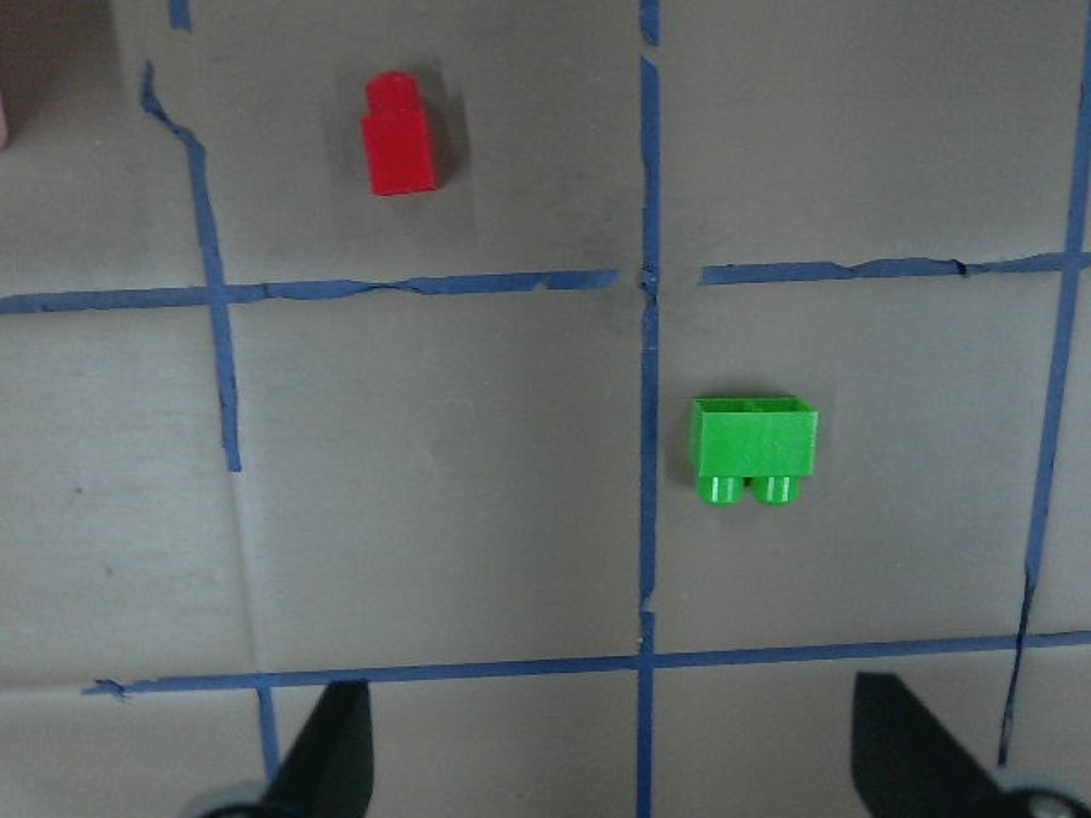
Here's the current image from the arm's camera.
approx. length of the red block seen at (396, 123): 5.9 cm
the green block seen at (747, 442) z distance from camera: 42.9 cm
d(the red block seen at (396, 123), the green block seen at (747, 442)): 24.4 cm
